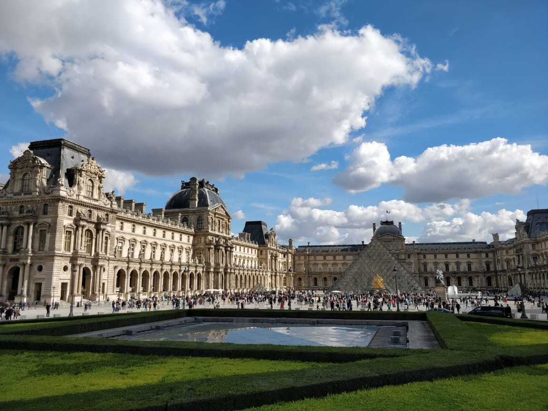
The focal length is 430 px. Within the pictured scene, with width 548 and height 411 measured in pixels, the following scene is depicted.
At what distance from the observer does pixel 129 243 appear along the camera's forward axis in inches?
2040

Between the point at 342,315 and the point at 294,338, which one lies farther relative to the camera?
the point at 342,315

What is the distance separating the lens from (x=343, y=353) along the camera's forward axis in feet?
37.0

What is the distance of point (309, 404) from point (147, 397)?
280 cm

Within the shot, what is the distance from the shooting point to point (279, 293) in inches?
2266

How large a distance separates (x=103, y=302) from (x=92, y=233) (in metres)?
7.11

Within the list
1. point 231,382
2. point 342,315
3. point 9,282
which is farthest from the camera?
point 9,282

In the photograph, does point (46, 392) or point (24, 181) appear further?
point (24, 181)

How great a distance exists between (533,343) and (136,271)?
1819 inches

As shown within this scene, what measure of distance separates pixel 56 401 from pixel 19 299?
35869 millimetres

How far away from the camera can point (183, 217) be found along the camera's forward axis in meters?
69.2

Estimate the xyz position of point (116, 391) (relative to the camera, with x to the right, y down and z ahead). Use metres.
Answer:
(-2.78, 3.29, 7.53)

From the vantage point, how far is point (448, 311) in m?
27.2

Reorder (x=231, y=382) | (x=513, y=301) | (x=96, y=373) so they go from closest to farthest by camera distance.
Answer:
(x=231, y=382), (x=96, y=373), (x=513, y=301)

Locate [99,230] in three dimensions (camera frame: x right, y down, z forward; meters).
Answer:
(-17.93, 2.61, 43.62)

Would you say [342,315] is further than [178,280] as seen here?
No

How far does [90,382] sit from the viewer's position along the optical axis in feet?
32.2

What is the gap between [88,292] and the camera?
42.6 m

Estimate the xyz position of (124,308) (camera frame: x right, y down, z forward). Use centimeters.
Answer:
(-1328, 921, 3788)

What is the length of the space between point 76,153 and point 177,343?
122 feet

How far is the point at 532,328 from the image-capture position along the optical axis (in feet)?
63.8

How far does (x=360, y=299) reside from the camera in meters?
51.0

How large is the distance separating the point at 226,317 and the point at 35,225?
73.9ft
